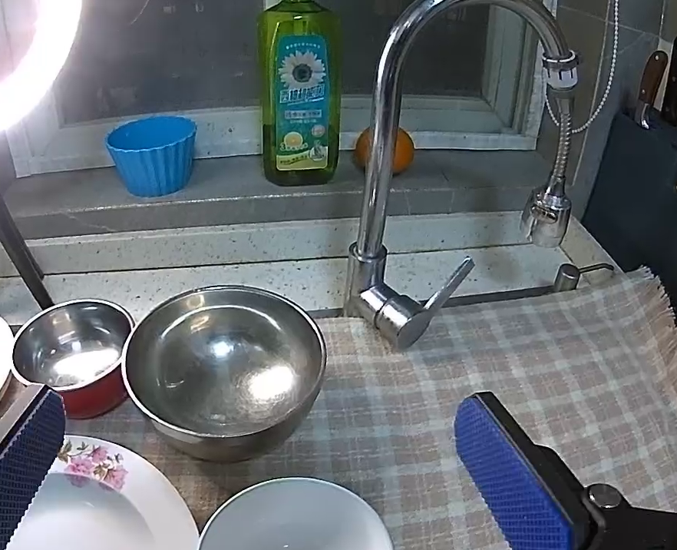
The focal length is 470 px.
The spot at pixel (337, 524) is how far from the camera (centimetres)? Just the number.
26
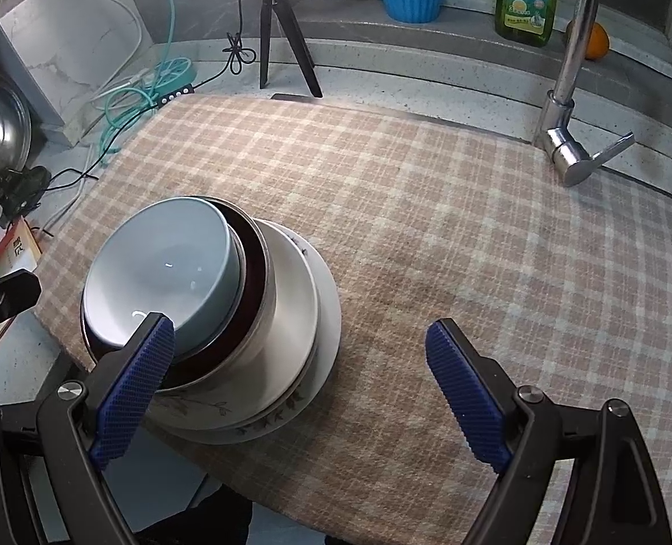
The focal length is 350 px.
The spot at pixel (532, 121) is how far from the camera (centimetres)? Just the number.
42
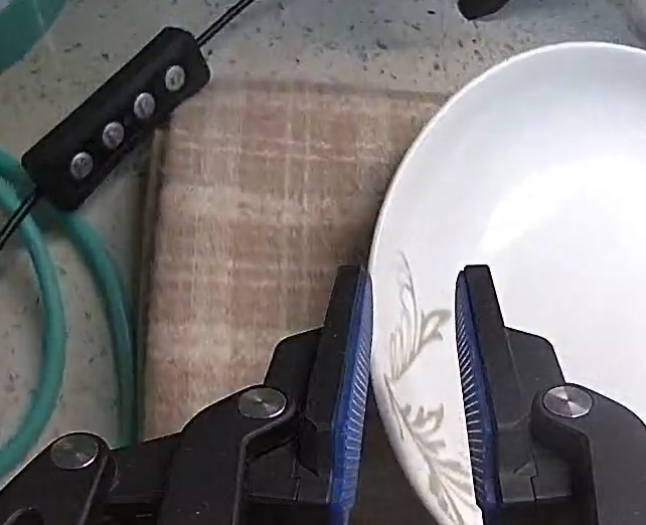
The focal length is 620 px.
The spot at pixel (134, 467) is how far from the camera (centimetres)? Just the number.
8
